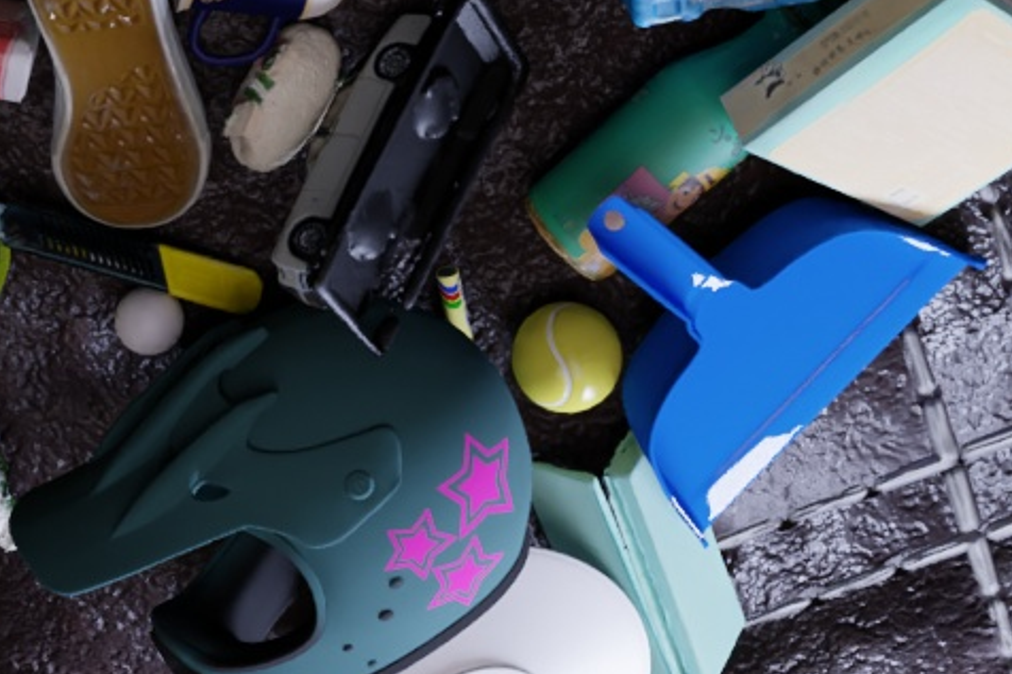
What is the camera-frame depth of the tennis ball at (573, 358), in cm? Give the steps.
Edges: (568, 301), (567, 415)
Actual size across the view ≈ 6.8 cm
Size in the image = √((568 − 567)² + (415 − 301)²) = 114 px
Focal length ≈ 1950 px
Distance from the camera = focal length × actual size ÷ size in the image = 1950 × 6.8 ÷ 114 = 116.3 cm
